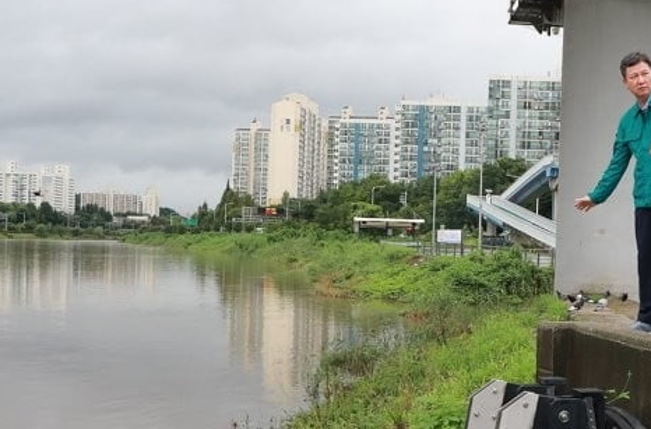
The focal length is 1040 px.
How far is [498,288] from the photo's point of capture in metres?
18.8

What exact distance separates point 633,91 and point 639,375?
1.74 m

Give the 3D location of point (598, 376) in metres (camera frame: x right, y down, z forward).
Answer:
(1.21, 0.72, 4.46)

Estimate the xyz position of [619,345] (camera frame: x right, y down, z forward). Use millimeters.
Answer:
(1243, 554, 4253)

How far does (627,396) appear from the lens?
407 cm

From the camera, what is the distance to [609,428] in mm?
3579

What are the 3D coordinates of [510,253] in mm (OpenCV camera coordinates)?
(3869, 811, 21399)

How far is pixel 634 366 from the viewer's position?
405 cm

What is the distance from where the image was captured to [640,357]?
4001mm

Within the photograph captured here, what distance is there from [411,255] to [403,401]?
3784 cm

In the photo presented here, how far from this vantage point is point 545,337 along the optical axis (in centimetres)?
516

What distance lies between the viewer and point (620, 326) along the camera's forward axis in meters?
4.99

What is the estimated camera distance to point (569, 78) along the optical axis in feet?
49.7

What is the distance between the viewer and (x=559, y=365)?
4.96m
